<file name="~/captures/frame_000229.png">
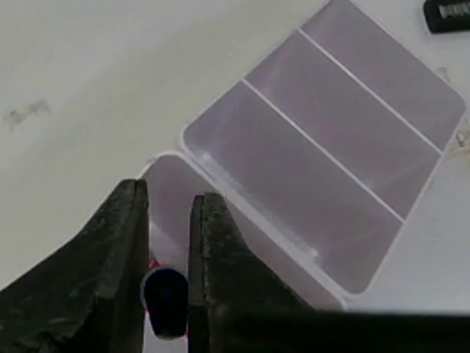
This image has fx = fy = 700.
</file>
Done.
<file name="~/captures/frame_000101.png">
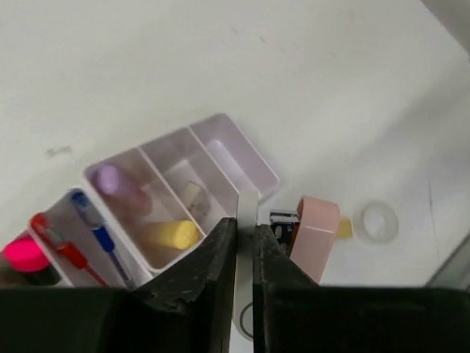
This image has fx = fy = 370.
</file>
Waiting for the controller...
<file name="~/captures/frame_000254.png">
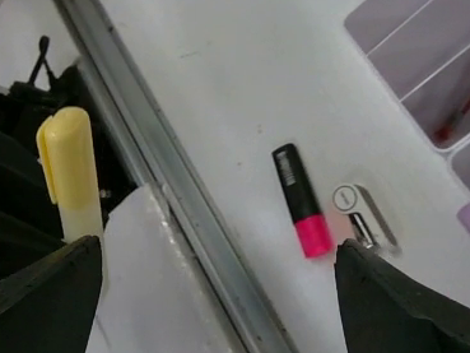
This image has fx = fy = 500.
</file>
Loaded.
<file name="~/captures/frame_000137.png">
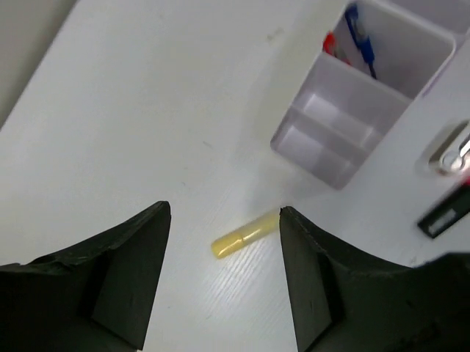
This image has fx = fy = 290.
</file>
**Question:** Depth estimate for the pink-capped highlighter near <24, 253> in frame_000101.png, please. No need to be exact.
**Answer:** The estimated depth of the pink-capped highlighter near <24, 253> in frame_000101.png from the camera is 275 millimetres.

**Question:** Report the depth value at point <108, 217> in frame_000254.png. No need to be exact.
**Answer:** From the lens, point <108, 217> in frame_000254.png is about 578 millimetres away.

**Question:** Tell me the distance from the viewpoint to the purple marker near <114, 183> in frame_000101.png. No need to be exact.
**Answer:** The range from the camera to the purple marker near <114, 183> in frame_000101.png is 286 millimetres.

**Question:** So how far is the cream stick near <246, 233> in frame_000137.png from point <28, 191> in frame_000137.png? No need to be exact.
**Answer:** The cream stick near <246, 233> in frame_000137.png and point <28, 191> in frame_000137.png are 356 millimetres apart.

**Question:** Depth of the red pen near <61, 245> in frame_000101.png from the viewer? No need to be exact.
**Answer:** The z-distance from the camera to the red pen near <61, 245> in frame_000101.png is 284 millimetres.

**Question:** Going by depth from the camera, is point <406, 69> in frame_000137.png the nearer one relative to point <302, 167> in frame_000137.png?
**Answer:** Yes.

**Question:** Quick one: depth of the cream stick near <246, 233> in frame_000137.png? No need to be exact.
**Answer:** Along the camera's viewing axis, the cream stick near <246, 233> in frame_000137.png is 376 millimetres out.

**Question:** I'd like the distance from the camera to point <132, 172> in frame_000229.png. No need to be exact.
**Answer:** The range from the camera to point <132, 172> in frame_000229.png is 399 millimetres.

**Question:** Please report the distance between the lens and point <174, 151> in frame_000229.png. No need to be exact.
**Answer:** The distance from the camera to point <174, 151> in frame_000229.png comes out to 267 millimetres.

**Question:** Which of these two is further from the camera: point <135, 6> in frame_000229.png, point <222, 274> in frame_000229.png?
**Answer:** Given point <135, 6> in frame_000229.png and point <222, 274> in frame_000229.png, the farther one from the lens is point <135, 6> in frame_000229.png.

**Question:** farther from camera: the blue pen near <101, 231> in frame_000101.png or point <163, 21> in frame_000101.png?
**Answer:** Between point <163, 21> in frame_000101.png and the blue pen near <101, 231> in frame_000101.png, the one that lies farther from the camera is point <163, 21> in frame_000101.png.

